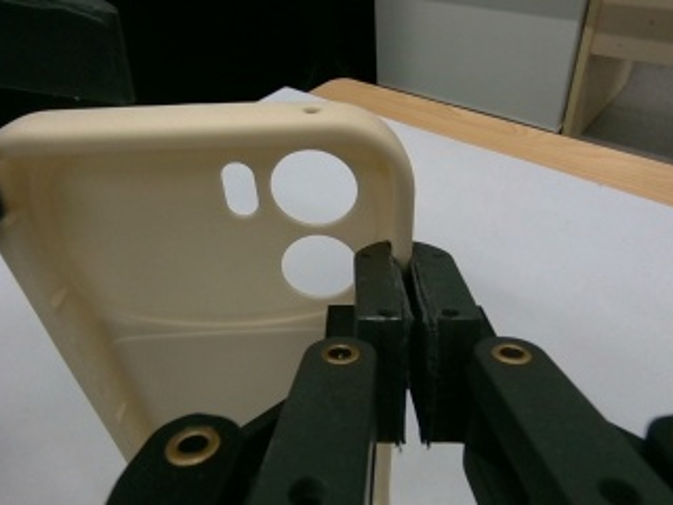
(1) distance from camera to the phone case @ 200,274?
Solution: 128 mm.
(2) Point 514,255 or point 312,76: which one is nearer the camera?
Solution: Point 514,255.
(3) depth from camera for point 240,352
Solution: 151 mm.
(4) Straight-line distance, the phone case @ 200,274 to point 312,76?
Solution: 1559 mm.
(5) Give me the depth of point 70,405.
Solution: 291 mm.
